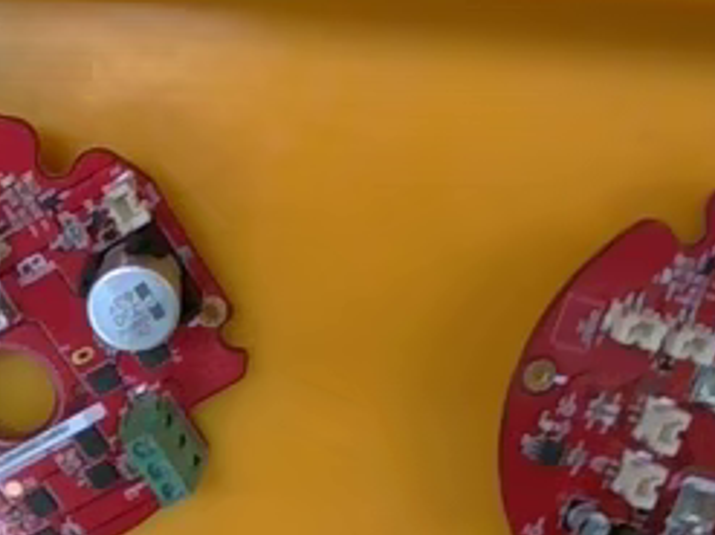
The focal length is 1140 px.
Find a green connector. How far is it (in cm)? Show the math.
Pixel: (157, 441)
Endpoints: (131, 406), (195, 487)
Apparent size = √((195 − 131)² + (487 − 406)²) = 103 px
Physical size ≈ 2.0 cm
Depth = focal length × physical size / apparent size = 1140 × 2.0 / 103 = 22.1 cm
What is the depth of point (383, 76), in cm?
20.7
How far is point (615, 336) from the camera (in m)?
0.200
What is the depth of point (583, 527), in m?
0.210
